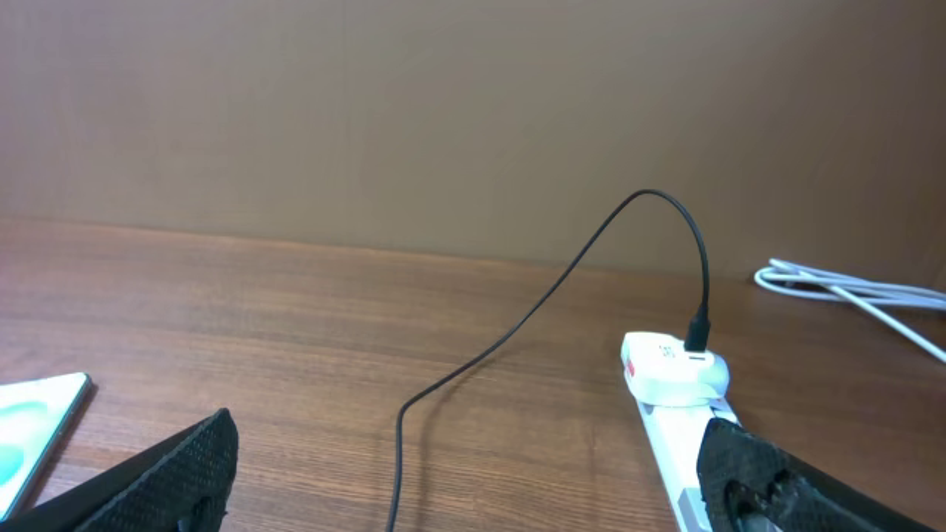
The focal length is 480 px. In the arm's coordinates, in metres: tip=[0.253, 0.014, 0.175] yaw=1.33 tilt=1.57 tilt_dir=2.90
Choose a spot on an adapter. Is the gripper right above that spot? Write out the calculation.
Adapter: pixel (673, 367)
Where the gripper would land: below the image
Offset right in the image ≈ 0.152 m
Offset up in the image ≈ 0.208 m
Image right, in the arm's axes = (cos(yaw), sin(yaw)) = (cos(1.33), sin(1.33)) = (0.238, 0.971)
Image up, in the arm's axes = (-sin(yaw), cos(yaw)) = (-0.971, 0.238)
Move = offset right * image right + offset up * image up = 0.152 * (0.238, 0.971) + 0.208 * (-0.971, 0.238) = (-0.166, 0.197) m
Goal = tip + move = (0.253, 0.014) + (-0.166, 0.197) = (0.087, 0.211) m
Length of the move = sqrt((-0.166)^2 + 0.197^2) = 0.258 m
Lined up (within 0.02 m)? 0.258 >= 0.02, so no
